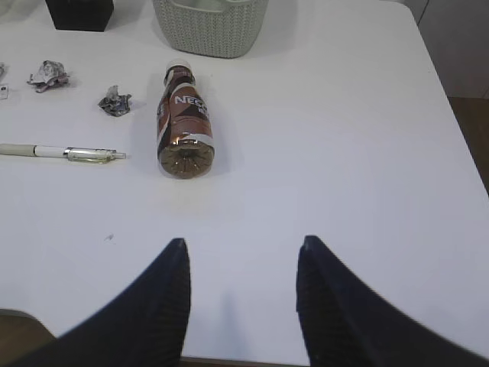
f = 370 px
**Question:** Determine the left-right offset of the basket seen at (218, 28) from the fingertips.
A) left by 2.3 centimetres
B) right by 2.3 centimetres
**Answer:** A

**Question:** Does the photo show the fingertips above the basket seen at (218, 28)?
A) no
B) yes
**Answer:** A

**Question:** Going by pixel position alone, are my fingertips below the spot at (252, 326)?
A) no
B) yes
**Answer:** A

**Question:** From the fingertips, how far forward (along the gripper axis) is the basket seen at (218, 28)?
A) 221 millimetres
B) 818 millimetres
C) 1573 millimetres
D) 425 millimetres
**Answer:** D

